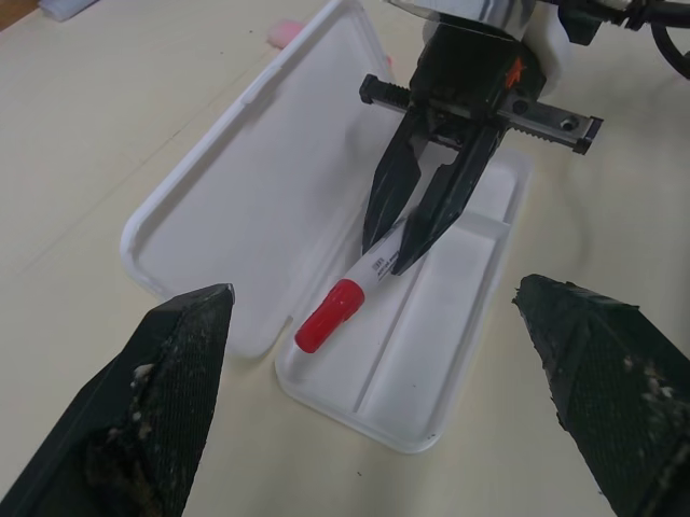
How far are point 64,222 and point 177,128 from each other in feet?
0.339

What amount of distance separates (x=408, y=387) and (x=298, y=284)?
0.079 meters

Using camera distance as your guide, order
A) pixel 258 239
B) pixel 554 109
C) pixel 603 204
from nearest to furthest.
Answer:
pixel 554 109 < pixel 258 239 < pixel 603 204

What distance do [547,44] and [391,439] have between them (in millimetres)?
184

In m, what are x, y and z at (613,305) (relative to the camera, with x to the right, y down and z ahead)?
(0.048, 0.008, 0.075)

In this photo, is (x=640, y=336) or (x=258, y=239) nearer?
(x=640, y=336)

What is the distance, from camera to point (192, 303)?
0.082 meters

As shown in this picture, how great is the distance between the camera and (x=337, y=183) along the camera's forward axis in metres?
0.251

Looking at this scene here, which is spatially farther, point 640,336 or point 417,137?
point 417,137

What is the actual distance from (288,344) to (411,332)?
0.214ft

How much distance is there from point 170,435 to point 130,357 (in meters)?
0.014

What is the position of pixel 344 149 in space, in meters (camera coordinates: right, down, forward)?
(0.000, -0.066, 0.251)

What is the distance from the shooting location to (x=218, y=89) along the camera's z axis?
339 millimetres

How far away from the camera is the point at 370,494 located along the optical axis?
0.623 ft

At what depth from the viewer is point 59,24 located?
15.62 inches

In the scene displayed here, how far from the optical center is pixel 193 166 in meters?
0.172

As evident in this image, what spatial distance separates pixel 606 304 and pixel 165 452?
0.079 m

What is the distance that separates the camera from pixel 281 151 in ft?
0.699

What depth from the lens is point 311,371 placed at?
216mm

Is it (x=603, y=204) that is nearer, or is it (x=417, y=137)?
(x=417, y=137)

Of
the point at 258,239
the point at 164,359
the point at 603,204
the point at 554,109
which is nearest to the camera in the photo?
the point at 164,359

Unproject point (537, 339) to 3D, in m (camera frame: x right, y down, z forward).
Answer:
(0.043, 0.017, 0.094)

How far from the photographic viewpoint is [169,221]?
169mm
